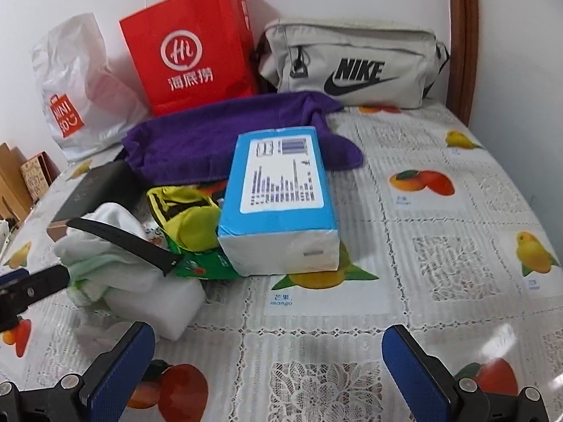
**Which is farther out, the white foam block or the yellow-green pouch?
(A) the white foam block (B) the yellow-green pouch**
B

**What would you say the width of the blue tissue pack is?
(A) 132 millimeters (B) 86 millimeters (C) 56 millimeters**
B

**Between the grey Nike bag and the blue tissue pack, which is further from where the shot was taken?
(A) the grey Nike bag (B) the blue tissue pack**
A

